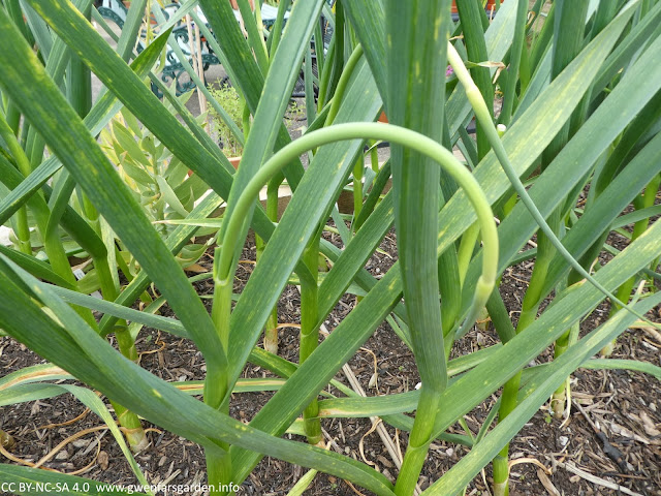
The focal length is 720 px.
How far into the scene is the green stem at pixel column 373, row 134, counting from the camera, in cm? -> 45.1cm
